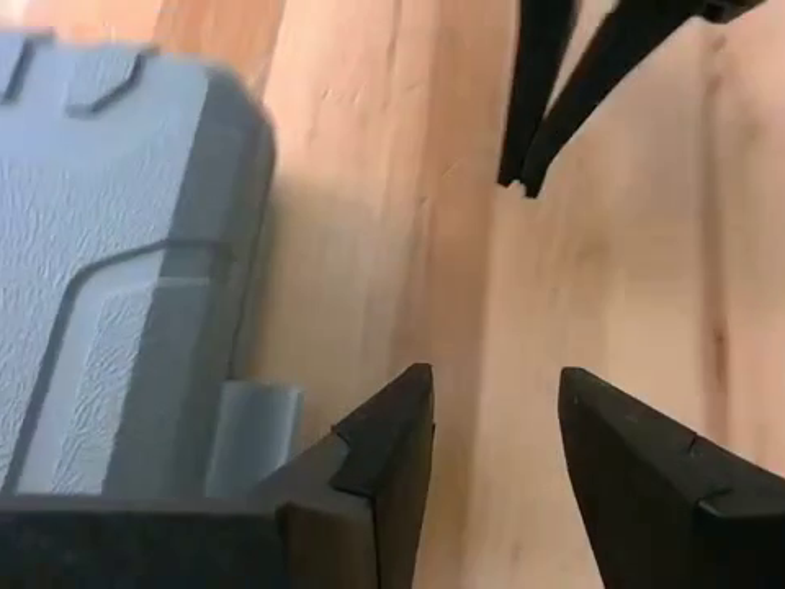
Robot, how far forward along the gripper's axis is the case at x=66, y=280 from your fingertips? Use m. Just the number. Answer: 0.010
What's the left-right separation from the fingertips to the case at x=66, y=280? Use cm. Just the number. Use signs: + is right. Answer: -9.1
